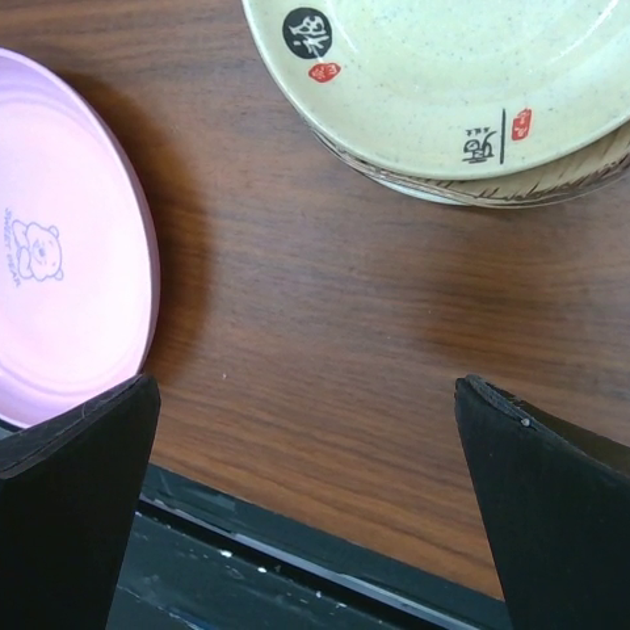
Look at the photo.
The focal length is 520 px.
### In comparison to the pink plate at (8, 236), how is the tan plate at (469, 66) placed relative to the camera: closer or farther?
closer

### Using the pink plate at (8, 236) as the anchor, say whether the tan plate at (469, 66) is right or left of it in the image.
right

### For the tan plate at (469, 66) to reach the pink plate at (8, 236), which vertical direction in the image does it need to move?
down

